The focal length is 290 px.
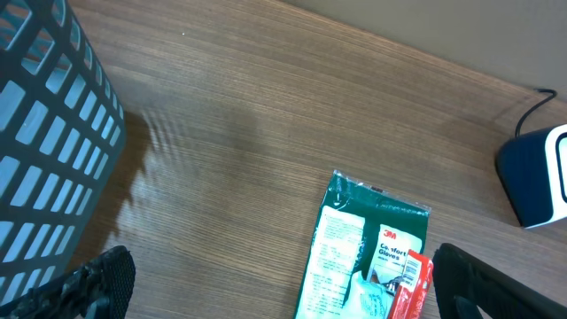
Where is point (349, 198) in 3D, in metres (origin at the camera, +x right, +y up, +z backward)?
(0.080, -0.046, -0.352)

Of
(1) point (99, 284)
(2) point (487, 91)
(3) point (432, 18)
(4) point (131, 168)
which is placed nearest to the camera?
(1) point (99, 284)

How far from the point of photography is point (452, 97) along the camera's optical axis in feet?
1.419

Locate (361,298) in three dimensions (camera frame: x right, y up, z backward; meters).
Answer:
(0.084, -0.150, -0.311)

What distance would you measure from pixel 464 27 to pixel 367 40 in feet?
0.430

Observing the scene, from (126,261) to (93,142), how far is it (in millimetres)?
212

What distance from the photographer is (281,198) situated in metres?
0.350

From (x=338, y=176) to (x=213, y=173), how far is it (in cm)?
15.4

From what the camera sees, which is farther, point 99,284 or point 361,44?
point 361,44

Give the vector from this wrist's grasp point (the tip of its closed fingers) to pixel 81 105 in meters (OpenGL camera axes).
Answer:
(-0.156, 0.076, -0.126)

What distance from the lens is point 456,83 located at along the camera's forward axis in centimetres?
44.2

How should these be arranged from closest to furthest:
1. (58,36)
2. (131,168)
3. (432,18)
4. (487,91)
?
(58,36) < (131,168) < (432,18) < (487,91)

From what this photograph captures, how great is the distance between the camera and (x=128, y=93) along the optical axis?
36.1cm

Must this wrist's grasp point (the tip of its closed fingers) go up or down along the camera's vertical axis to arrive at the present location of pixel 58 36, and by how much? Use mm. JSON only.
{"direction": "up", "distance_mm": 112}

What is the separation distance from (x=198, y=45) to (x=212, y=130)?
0.422ft

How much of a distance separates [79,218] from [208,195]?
12.7 centimetres

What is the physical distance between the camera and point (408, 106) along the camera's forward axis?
1.366 ft

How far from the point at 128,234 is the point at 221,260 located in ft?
0.346

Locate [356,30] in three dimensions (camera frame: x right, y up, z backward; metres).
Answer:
(0.112, 0.201, -0.443)

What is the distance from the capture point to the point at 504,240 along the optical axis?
1.234 feet

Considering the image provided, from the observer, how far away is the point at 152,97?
1.195 ft

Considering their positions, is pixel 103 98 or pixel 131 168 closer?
pixel 103 98

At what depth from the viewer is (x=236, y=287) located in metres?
0.313

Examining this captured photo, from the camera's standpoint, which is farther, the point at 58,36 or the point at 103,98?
the point at 103,98

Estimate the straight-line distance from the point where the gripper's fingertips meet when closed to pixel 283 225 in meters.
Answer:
0.249

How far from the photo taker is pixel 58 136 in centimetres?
20.3

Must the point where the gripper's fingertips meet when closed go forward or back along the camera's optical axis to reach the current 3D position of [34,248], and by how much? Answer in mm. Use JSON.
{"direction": "forward", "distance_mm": 121}
